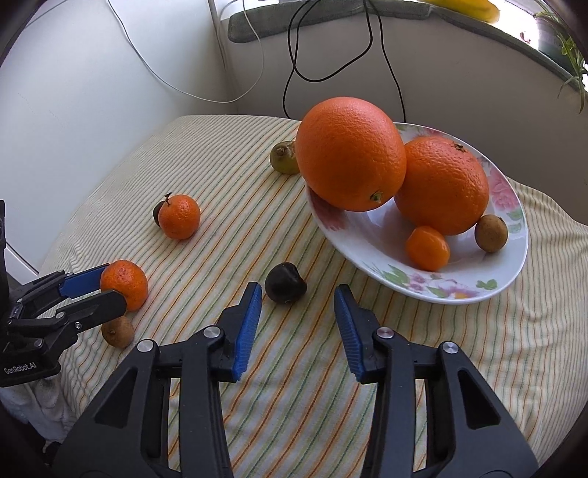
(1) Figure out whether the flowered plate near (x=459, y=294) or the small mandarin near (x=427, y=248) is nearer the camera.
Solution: flowered plate
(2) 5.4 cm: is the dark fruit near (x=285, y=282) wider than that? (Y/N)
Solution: N
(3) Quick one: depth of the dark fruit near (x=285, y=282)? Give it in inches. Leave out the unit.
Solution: 4.9
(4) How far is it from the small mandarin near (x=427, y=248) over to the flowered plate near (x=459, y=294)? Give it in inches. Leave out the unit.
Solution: 1.3
